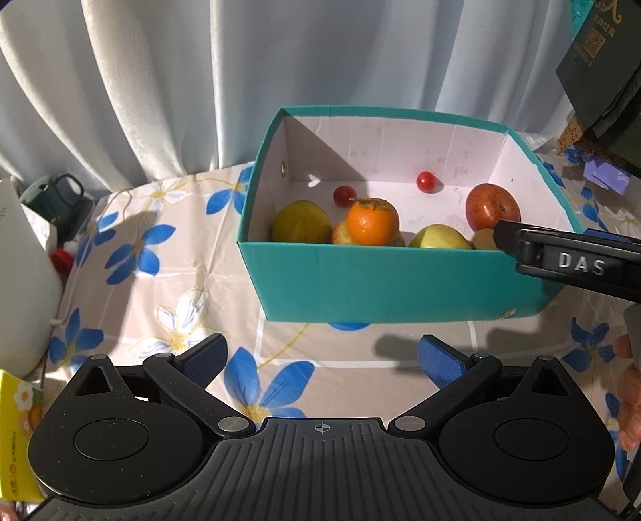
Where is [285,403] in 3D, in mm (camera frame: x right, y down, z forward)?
(-28, 113, 224)

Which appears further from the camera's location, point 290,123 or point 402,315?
point 290,123

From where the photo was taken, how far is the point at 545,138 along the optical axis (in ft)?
1.415

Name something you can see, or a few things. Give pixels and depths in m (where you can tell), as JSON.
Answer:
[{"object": "white appliance", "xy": [20, 280]}, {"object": "dark green mug", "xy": [52, 196]}, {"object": "box", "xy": [381, 280], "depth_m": 0.203}, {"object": "flowered tablecloth", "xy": [160, 261], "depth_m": 0.314}]

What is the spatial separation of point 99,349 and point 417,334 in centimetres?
32.5

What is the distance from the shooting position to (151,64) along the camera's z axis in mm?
250

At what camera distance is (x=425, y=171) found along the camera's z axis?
359 millimetres

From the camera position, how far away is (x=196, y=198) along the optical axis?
376mm

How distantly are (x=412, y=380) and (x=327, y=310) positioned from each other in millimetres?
95

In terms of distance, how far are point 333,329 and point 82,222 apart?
423 millimetres

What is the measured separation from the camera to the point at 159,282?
0.296m

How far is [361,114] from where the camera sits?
306mm

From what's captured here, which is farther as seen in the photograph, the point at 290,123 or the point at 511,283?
the point at 290,123

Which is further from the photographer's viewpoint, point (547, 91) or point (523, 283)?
point (547, 91)

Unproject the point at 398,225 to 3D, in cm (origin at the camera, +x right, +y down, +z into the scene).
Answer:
(6.0, -3.0, 22.4)

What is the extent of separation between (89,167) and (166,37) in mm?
223

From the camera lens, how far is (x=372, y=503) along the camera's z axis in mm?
37

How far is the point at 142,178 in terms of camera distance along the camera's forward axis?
1.329ft
